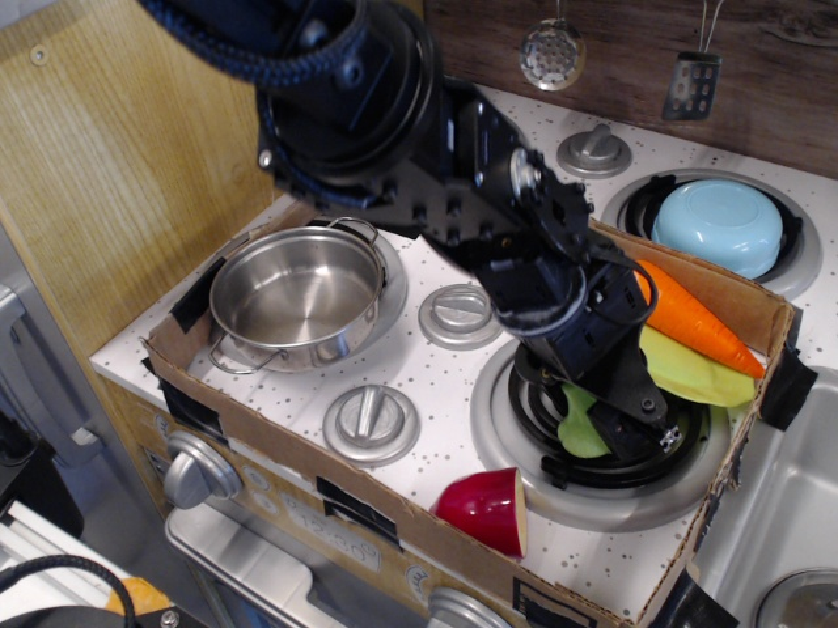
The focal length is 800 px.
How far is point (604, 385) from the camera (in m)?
0.334
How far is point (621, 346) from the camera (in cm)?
34.1
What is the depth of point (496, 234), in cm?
29.9
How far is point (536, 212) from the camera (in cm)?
26.4
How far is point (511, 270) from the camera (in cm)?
29.4
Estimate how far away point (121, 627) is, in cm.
26.5
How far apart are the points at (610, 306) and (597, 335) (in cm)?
1.4
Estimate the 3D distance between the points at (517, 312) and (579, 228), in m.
0.041
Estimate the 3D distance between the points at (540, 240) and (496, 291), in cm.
3.0
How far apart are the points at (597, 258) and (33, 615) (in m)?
0.242
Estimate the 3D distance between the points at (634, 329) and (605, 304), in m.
0.025
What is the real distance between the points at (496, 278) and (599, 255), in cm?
4.7
